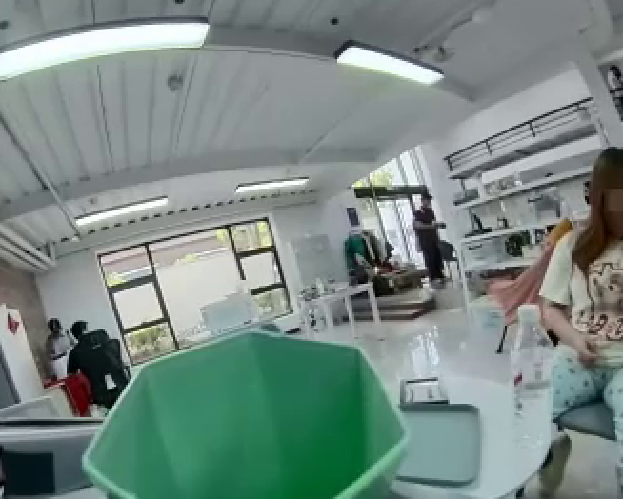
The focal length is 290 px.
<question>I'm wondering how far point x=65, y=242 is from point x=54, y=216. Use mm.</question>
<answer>about 1082mm</answer>
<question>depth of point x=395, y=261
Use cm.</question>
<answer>about 573.7cm</answer>
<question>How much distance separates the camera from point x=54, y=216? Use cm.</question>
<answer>about 296.5cm</answer>
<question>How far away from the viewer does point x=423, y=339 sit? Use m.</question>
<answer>about 3.117m</answer>
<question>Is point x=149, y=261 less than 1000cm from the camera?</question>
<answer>yes</answer>
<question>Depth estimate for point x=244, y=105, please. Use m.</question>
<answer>about 2.862m</answer>
